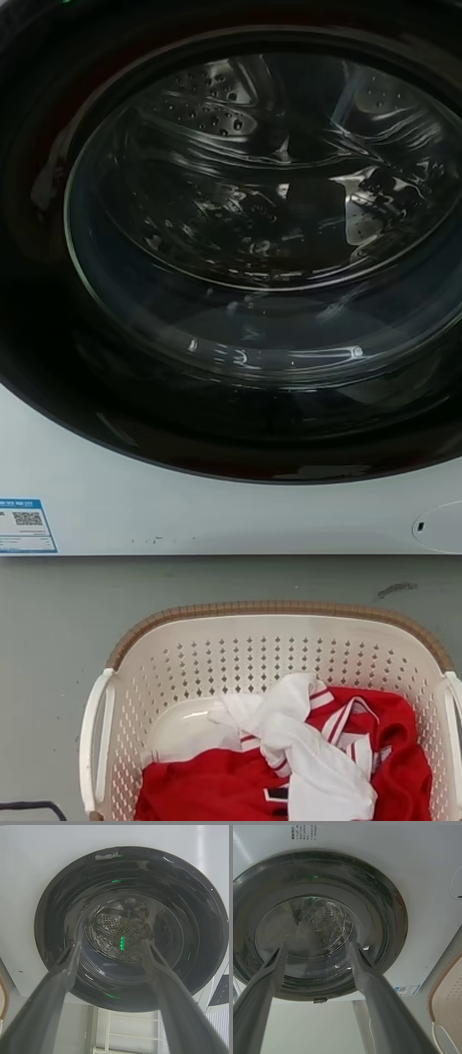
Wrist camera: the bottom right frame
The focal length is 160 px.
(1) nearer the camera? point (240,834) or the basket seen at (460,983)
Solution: Point (240,834).
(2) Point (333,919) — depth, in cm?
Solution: About 44.9cm.
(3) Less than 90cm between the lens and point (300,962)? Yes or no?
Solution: Yes.
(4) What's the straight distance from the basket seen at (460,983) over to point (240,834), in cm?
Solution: About 61.5cm.
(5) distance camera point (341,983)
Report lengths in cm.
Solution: About 53.4cm.
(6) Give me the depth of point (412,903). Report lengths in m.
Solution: About 0.437m.
